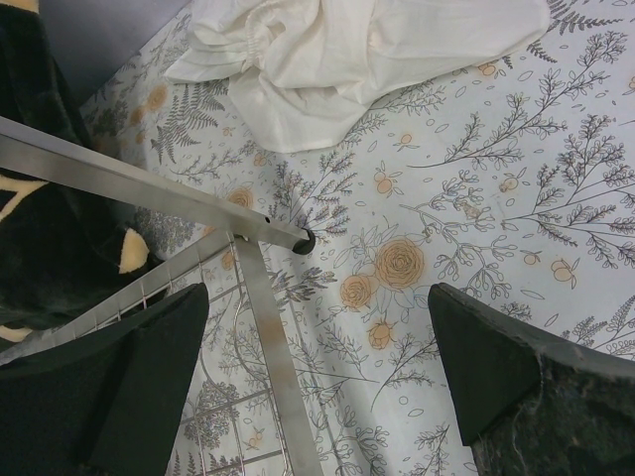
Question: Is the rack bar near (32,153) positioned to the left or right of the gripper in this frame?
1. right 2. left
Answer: 2. left

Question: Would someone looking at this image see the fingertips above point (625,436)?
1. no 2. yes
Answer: 2. yes

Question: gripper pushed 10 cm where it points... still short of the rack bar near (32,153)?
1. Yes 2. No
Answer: 2. No

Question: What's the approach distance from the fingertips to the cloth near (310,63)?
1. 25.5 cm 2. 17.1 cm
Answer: 1. 25.5 cm

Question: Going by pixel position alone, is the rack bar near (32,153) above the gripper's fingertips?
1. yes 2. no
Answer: 1. yes

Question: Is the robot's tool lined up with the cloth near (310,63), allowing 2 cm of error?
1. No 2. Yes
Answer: 1. No

